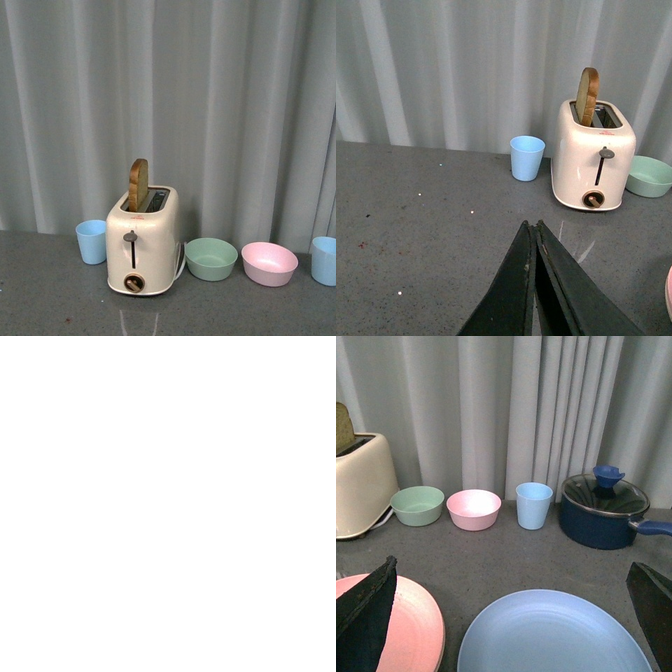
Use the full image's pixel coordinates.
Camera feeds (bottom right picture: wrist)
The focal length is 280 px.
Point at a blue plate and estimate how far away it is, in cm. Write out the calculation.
Location: (554, 638)
Endpoints: (467, 630), (626, 630)
Span in the image = 626 - 467 = 159 px
True span: about 20.9 cm
Distance = focal length * true span / span in the image = 280 * 20.9 / 159 = 36.8 cm
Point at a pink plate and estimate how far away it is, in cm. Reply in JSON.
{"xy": [413, 616], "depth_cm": 39.4}
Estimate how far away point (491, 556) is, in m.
0.528
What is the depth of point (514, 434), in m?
0.618
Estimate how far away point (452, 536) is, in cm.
57.9
